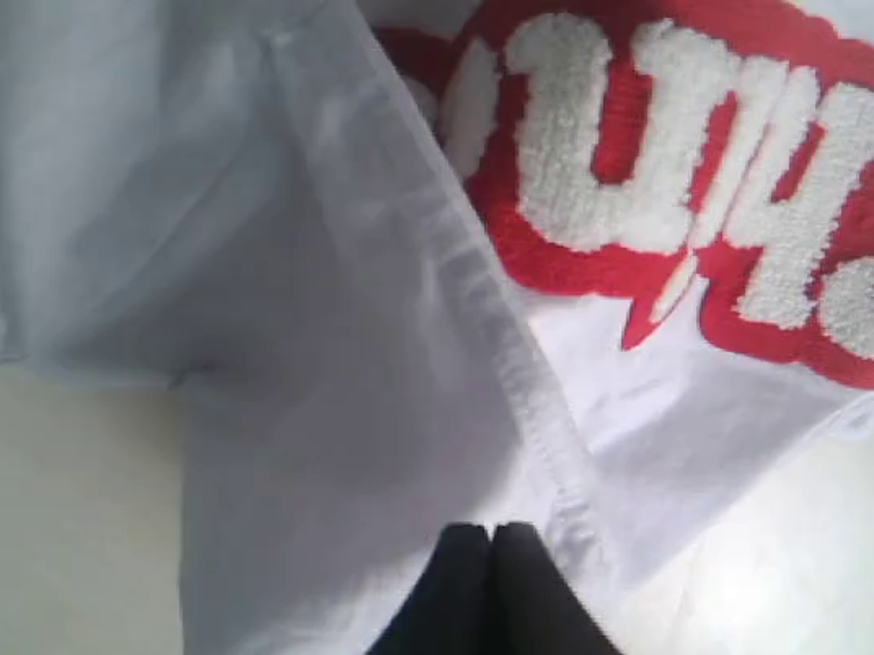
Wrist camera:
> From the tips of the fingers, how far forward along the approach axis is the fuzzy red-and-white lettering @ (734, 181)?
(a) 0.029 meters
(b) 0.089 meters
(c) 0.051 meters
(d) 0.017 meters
(b)
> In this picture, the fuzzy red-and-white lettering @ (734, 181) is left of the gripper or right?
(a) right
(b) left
(a)
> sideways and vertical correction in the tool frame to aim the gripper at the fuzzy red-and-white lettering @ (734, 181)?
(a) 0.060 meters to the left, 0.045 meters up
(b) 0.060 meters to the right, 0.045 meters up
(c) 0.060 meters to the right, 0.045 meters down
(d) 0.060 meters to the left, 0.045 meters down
(b)
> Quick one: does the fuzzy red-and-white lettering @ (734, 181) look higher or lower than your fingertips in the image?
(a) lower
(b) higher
(b)
